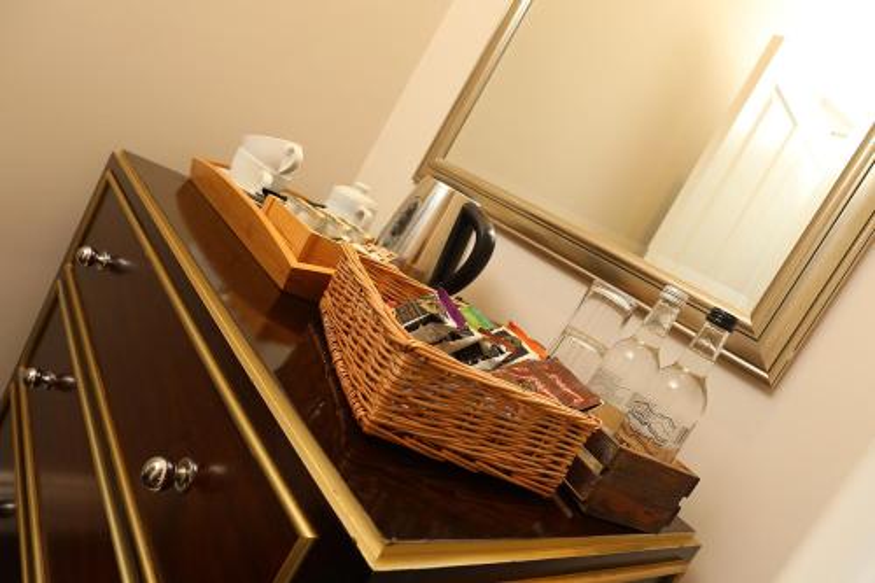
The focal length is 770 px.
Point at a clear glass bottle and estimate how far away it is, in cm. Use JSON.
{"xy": [676, 394], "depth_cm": 85.3}
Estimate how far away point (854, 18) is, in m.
0.96
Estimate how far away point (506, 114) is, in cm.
142.3
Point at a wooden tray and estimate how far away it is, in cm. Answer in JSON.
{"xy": [270, 233], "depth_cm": 99.0}
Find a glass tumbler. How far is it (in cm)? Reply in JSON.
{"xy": [592, 330], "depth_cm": 101.0}
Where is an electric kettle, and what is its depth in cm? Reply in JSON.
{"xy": [440, 237], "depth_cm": 114.4}
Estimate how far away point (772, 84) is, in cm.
104.3
